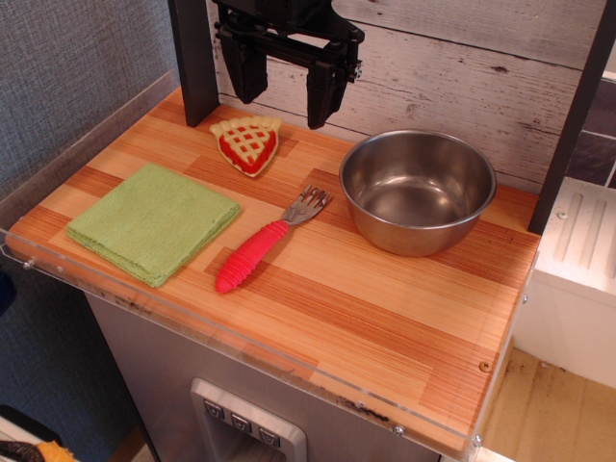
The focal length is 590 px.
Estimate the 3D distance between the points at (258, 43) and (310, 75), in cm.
4.4
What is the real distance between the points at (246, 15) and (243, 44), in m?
0.02
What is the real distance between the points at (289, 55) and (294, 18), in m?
0.03
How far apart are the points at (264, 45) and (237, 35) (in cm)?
1.8
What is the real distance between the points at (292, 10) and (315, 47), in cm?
3.2
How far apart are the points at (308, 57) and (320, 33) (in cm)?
2.3
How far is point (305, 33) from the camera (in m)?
0.33
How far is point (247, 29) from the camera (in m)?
0.37
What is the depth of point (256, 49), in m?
0.37
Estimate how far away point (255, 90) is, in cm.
40.1
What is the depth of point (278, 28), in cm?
33.8
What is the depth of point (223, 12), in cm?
36.7
